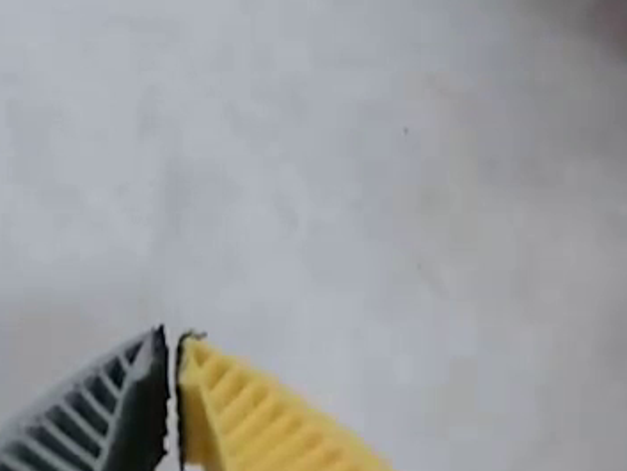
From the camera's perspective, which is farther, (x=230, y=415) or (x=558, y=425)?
(x=558, y=425)

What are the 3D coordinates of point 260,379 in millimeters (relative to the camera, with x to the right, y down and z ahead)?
(-8, 22, 120)

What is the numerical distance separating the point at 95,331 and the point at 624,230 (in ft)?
0.360

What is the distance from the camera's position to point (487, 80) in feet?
0.597

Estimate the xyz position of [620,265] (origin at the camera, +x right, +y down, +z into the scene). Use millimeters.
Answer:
(61, 6, 169)

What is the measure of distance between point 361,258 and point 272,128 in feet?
0.116

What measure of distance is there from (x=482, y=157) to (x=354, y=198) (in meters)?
0.029

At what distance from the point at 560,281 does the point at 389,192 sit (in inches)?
1.49

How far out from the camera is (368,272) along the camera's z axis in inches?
6.58

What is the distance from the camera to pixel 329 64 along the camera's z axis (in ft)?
0.599

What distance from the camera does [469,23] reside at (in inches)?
7.34

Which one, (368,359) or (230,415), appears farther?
(368,359)

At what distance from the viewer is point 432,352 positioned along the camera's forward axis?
0.532 ft

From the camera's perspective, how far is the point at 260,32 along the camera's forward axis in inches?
7.28

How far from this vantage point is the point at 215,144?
0.176 meters

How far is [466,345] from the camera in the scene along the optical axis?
0.535 ft

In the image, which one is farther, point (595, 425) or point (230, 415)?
point (595, 425)

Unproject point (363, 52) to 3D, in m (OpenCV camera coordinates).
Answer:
(0.011, -0.042, 0.184)

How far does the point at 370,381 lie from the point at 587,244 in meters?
0.053

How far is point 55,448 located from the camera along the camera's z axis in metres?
0.101
